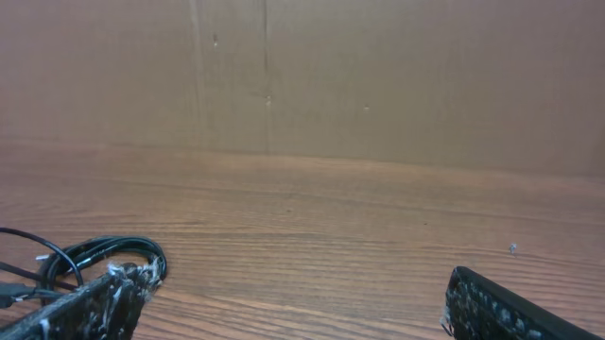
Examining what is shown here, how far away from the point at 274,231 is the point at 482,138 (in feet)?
1.426

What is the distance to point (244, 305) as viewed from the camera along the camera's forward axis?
0.305 metres

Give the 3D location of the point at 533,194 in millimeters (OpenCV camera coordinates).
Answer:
(388, 42, 504)

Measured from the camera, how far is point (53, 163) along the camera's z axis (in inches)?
23.81

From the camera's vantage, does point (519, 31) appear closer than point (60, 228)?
No

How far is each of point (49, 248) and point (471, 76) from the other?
2.246ft

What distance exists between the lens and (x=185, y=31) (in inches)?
22.71

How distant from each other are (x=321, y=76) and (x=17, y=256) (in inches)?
20.28

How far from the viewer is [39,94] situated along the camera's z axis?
0.677m

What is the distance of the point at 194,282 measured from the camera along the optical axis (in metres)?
0.332

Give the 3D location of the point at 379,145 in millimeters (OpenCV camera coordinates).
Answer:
(158, -45, 609)

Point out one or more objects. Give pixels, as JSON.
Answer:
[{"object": "cables", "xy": [108, 259]}]

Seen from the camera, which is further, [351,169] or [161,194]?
[351,169]

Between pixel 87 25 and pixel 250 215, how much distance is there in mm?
516

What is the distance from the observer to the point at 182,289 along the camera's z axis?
1.061 feet

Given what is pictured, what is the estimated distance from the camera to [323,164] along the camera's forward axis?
23.78 inches

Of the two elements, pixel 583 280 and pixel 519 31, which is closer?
pixel 583 280

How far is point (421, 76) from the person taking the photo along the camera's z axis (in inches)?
21.53
